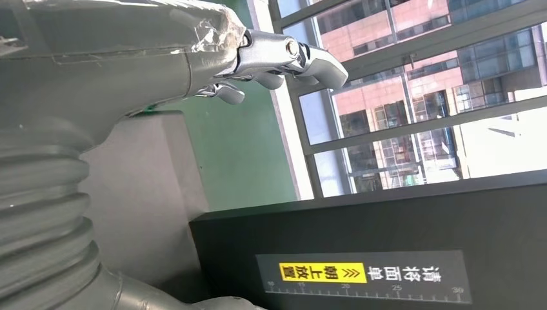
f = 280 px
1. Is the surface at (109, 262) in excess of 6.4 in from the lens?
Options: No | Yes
Yes
